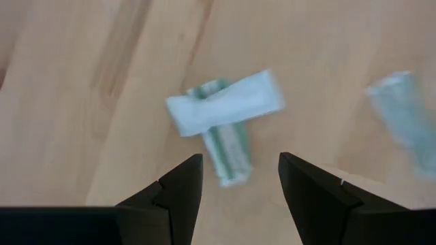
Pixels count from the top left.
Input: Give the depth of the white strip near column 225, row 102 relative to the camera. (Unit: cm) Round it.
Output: 18
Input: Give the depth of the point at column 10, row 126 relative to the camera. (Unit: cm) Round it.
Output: 18
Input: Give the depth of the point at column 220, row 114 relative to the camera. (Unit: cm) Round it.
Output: 18
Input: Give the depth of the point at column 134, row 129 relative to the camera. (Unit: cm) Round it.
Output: 18
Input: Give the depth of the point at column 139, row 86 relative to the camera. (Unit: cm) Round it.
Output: 18
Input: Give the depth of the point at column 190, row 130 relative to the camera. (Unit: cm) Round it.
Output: 18
